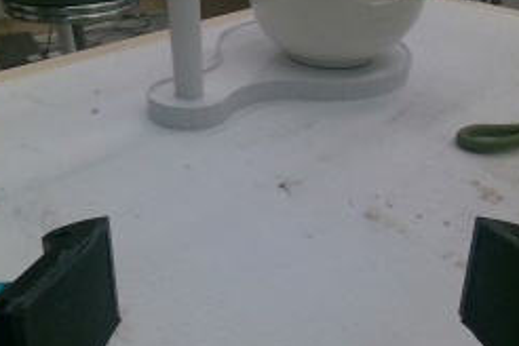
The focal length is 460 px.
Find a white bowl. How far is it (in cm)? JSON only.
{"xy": [334, 24], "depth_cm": 31.7}
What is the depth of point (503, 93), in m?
0.37
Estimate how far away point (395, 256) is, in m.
0.22
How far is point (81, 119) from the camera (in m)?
0.31
